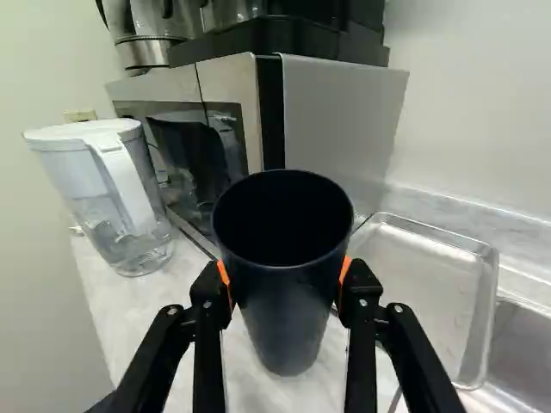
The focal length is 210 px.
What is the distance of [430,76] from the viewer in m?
0.401

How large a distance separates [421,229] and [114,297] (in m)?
0.625

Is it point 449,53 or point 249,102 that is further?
point 449,53

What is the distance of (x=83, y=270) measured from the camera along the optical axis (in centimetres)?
40.3

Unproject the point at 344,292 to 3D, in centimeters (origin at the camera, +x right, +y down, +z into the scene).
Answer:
(3.8, 4.9, 12.9)

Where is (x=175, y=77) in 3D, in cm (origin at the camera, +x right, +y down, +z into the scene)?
(-12.2, -15.5, 22.8)

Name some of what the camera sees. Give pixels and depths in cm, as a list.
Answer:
- metal tray (422, 293): 33.4 cm
- dark cup (288, 319): 11.1 cm

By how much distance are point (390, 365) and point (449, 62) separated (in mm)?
519

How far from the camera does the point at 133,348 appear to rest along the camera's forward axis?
10.77 inches

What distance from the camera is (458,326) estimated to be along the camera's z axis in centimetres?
28.1

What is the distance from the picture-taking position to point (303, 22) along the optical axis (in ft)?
0.659

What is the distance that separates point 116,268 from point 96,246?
0.202ft

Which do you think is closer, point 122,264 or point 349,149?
point 349,149

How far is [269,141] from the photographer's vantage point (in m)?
0.182

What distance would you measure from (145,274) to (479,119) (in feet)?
2.279

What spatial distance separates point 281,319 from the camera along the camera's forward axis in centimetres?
11.1

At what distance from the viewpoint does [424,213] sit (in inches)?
18.87

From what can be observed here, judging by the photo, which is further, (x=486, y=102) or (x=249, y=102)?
(x=486, y=102)
